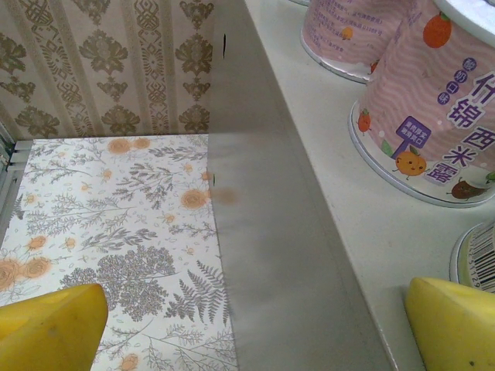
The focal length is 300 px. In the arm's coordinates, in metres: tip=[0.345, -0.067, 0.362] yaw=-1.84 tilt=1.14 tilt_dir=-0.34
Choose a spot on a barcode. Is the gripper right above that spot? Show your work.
Barcode: at (482, 253)
Going straight down, the gripper lands: below the picture
Offset right in the picture ~ 0.076 m
Offset up in the picture ~ 0.013 m
Picture right, in the arm's axes = (cos(yaw), sin(yaw)) = (cos(-1.84), sin(-1.84)) = (-0.266, -0.964)
Picture up, in the arm's axes = (-sin(yaw), cos(yaw)) = (0.964, -0.266)
Move = offset right * picture right + offset up * picture up = 0.076 * (-0.266, -0.964) + 0.013 * (0.964, -0.266) = (-0.008, -0.077) m
Target = tip + move = (0.345, -0.067) + (-0.008, -0.077) = (0.337, -0.144) m
Distance to move = sqrt((-0.008)**2 + (-0.077)**2) = 0.077 m
Lined up (within 0.02 m)? 0.077 >= 0.02, so no
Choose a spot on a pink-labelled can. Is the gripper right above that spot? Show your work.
Pink-labelled can: at (421, 123)
Going straight down, the gripper lands: below the picture
Offset right in the picture ~ 0.056 m
Offset up in the picture ~ 0.051 m
Picture right, in the arm's axes = (cos(yaw), sin(yaw)) = (cos(-1.84), sin(-1.84)) = (-0.266, -0.964)
Picture up, in the arm's axes = (-sin(yaw), cos(yaw)) = (0.964, -0.266)
Move = offset right * picture right + offset up * picture up = 0.056 * (-0.266, -0.964) + 0.051 * (0.964, -0.266) = (0.034, -0.068) m
Target = tip + move = (0.345, -0.067) + (0.034, -0.068) = (0.379, -0.135) m
Distance to move = sqrt(0.034**2 + (-0.068)**2) = 0.076 m
Lined up (within 0.02 m)? 0.076 >= 0.02, so no
